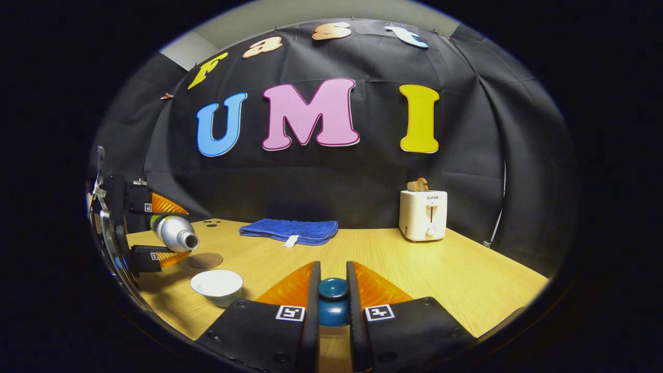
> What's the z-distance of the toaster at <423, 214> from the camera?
about 40.5 cm
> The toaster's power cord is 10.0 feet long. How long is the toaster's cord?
The toaster's cord is 10.0 feet long.
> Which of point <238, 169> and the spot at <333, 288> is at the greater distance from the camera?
point <238, 169>
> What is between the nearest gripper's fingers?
A dark teal, rounded object with a knob-like top is between the fingers.
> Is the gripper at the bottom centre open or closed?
Partly open
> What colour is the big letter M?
Pink
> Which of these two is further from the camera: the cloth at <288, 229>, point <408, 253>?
the cloth at <288, 229>
